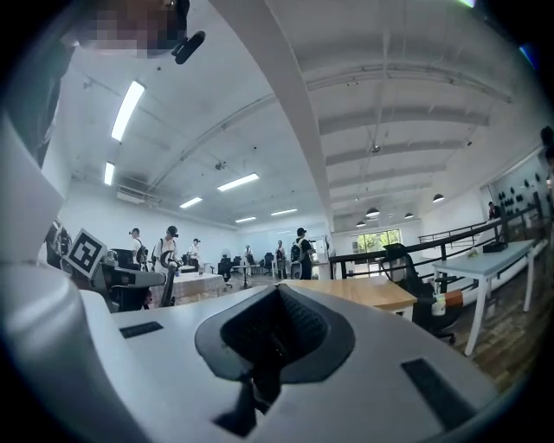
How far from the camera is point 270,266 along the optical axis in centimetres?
618.4

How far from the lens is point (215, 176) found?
402.1 centimetres

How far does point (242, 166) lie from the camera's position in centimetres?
374.3

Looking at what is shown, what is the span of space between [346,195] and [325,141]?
370.0 centimetres

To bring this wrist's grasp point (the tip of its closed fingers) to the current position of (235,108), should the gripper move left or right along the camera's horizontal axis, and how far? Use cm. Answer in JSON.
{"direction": "left", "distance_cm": 73.1}

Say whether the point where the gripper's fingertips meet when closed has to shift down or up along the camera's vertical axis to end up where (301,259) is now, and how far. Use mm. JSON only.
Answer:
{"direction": "down", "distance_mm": 795}

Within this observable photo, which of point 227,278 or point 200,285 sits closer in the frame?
point 200,285

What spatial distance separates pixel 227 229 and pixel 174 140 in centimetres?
537.6

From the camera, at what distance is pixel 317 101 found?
188.7 centimetres

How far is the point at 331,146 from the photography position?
10.486 ft

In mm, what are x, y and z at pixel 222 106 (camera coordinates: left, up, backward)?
(953, 1962, -1729)

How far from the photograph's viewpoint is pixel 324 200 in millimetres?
2755

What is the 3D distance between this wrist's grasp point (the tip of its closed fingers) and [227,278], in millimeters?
4380

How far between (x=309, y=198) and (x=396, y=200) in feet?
16.37

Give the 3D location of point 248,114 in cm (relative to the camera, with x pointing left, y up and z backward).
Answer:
(53.5, 187.3, -190.7)

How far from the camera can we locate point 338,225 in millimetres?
6810

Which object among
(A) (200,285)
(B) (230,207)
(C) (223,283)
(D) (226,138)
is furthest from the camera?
(B) (230,207)

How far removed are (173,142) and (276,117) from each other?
230.4 cm

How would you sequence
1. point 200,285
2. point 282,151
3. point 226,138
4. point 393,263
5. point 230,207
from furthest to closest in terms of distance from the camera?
point 230,207, point 282,151, point 226,138, point 200,285, point 393,263

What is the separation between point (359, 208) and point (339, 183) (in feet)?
7.90

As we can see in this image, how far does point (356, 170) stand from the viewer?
13.738ft

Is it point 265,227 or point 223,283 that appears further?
point 265,227

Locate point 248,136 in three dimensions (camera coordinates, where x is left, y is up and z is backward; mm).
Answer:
(675, 1938, -2659)

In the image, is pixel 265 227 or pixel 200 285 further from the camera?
pixel 265 227

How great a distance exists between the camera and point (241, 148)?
9.864ft

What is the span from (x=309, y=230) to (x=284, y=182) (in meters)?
2.77

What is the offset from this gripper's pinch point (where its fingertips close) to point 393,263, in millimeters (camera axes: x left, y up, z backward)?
(-1290, -423, -1042)
